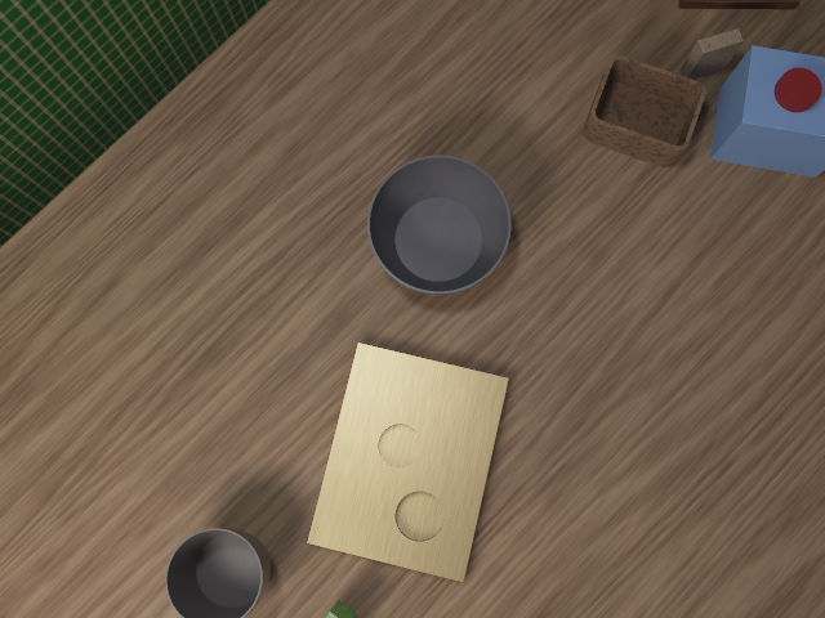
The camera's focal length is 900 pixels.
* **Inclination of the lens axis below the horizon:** 79 degrees
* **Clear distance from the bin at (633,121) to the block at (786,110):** 1.9 centimetres
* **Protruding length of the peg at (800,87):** 0.9 centimetres
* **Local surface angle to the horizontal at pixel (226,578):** 0 degrees
